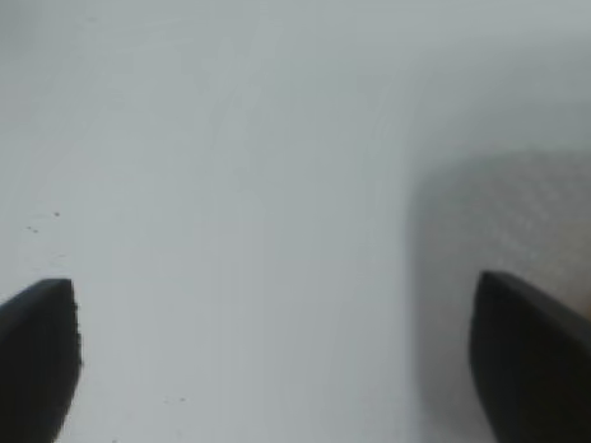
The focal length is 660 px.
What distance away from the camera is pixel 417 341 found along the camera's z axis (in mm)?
340

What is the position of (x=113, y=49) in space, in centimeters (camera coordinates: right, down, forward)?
(-8.8, -8.4, 31.4)

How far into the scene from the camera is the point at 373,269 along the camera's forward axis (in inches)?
13.16

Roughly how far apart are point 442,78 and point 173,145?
0.137m

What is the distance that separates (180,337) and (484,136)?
18.3 cm

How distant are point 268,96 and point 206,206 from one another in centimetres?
6.3

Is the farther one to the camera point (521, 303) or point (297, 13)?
point (297, 13)

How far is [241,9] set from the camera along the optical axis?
314 millimetres

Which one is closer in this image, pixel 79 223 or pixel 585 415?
pixel 585 415

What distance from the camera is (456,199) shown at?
33.1 centimetres

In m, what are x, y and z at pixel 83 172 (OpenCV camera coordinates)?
(-0.104, -0.024, 0.322)

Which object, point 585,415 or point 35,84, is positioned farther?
point 35,84

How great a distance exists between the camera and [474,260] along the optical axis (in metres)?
0.336

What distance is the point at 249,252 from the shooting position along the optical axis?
1.085ft

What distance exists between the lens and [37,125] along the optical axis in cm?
31.8

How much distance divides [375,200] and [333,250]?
0.107 ft

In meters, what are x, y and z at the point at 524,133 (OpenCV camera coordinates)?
(0.114, -0.044, 0.328)

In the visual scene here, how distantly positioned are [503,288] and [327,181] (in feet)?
0.716

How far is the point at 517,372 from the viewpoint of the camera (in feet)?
0.355

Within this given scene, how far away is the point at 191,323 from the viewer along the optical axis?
33.4 cm

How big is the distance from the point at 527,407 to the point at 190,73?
25.1 cm
